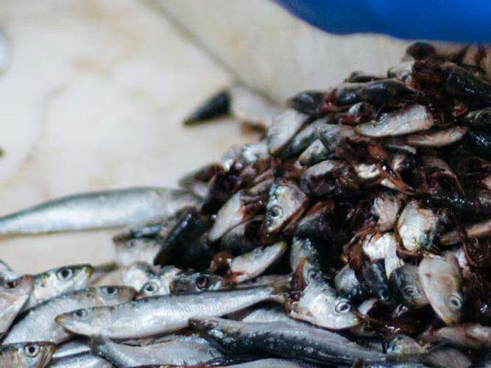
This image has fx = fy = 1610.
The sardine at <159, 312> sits 0.951m from the camera.
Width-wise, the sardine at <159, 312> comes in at 0.021m.
